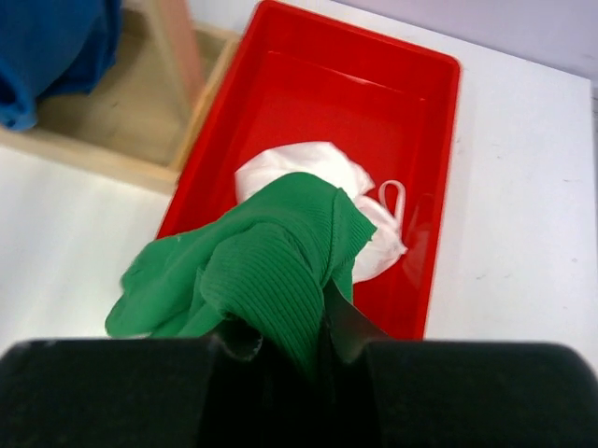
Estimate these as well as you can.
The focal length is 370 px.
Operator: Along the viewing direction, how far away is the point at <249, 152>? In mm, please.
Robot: That's 498 mm.
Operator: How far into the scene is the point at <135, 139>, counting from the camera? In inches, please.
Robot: Looks like 18.8 in.
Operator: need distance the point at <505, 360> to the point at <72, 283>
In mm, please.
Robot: My estimate is 482 mm.
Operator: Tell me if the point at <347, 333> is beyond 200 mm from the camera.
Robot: no
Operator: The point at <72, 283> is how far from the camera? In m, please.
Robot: 0.419 m or so.
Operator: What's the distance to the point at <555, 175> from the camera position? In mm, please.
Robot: Estimated at 559 mm.
